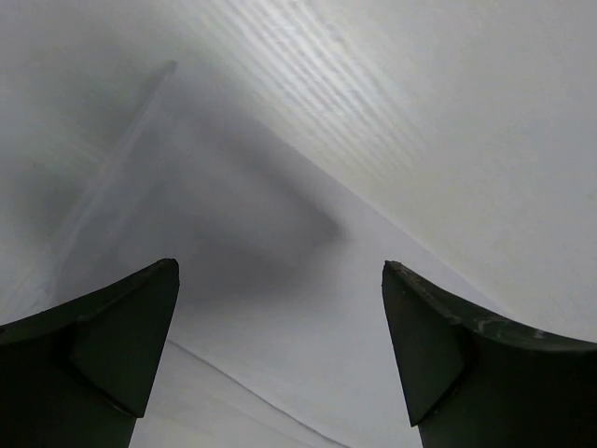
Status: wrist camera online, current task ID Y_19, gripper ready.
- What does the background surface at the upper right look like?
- It is a plain, pale greyish surface.
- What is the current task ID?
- Y_19
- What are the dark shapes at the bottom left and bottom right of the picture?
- The gripper's two black fingers
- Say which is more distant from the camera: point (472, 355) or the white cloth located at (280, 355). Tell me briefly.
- the white cloth located at (280, 355)
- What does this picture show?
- A blurry close-up of a pale, greyish-white sheet-like material with a soft shadow on it, seen between two black gripper fingers.
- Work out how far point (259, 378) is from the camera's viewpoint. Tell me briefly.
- Roughly 22.5 cm.
